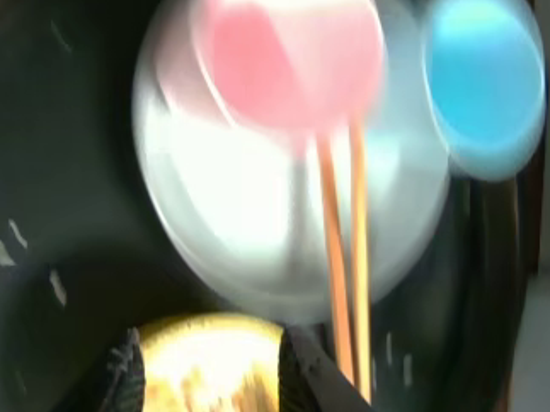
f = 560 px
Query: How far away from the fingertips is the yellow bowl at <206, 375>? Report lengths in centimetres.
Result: Approx. 17.6 cm.
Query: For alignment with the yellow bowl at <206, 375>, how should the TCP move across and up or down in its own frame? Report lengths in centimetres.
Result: Left: 0.3 cm / down: 13.1 cm.
